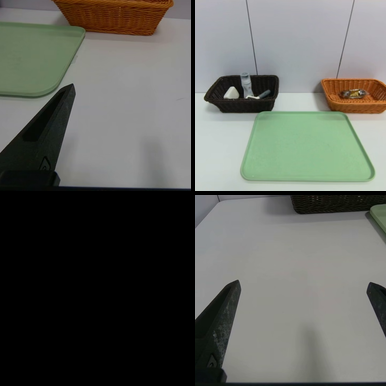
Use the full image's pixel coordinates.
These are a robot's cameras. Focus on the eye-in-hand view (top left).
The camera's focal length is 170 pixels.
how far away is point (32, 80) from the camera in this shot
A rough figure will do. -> 0.31 metres
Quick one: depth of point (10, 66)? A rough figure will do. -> 0.35 metres
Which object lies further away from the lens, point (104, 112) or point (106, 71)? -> point (106, 71)
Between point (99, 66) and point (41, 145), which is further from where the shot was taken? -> point (99, 66)
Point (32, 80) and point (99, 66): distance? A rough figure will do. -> 0.12 metres
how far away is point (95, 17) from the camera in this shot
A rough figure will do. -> 0.43 metres
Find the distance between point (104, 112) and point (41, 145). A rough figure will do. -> 0.18 metres
